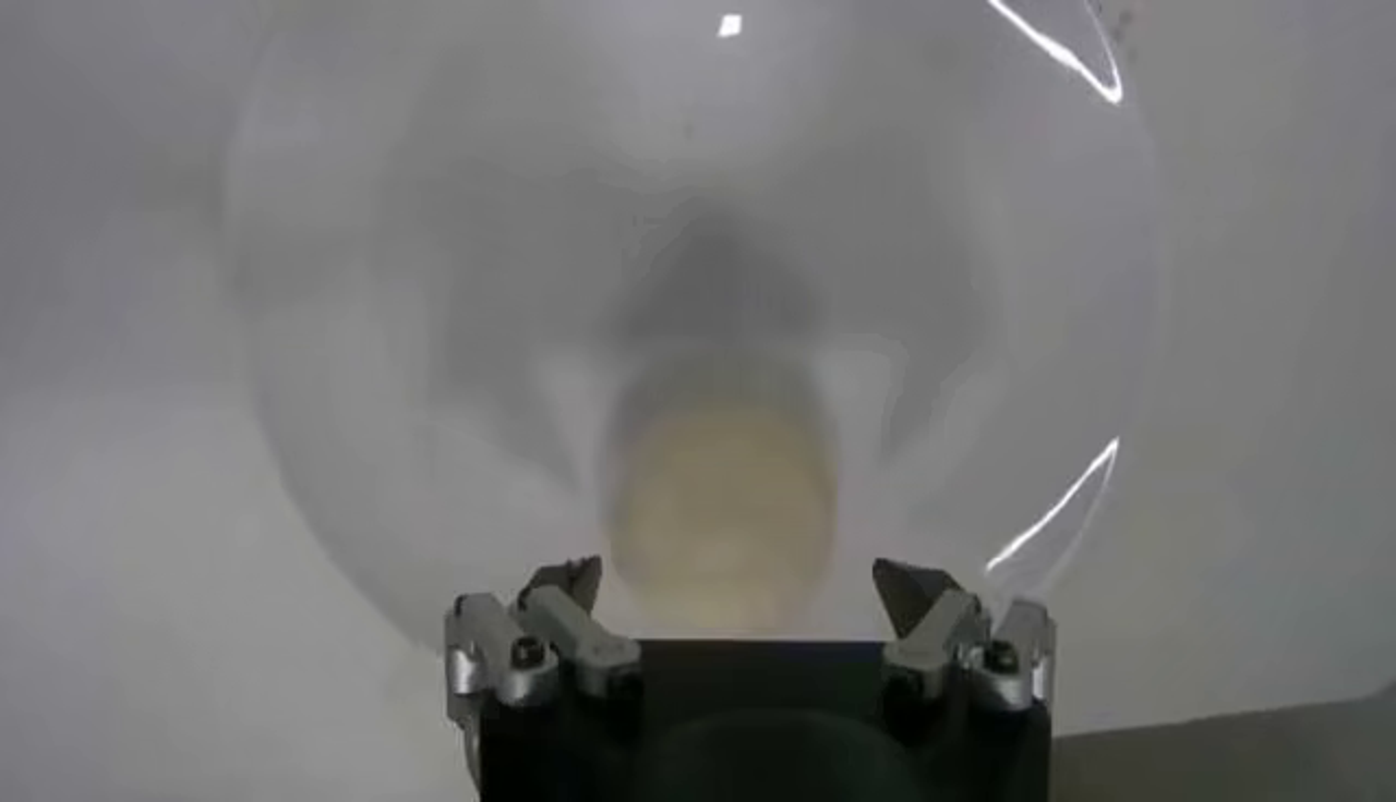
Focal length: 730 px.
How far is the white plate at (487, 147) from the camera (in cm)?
25.9
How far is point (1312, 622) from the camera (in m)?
0.31
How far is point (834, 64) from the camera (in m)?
0.26
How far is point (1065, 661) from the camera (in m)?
0.30
